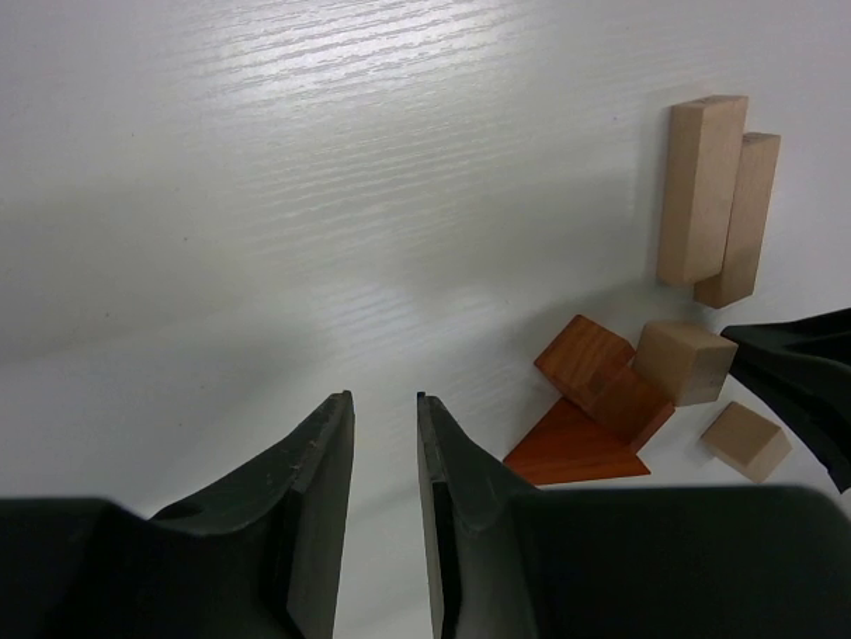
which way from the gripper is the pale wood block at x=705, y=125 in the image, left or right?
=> Right
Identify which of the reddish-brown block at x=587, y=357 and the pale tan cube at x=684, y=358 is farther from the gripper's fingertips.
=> The pale tan cube
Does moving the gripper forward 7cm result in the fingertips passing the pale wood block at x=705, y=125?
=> Nope
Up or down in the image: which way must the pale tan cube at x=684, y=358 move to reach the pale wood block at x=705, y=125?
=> Up
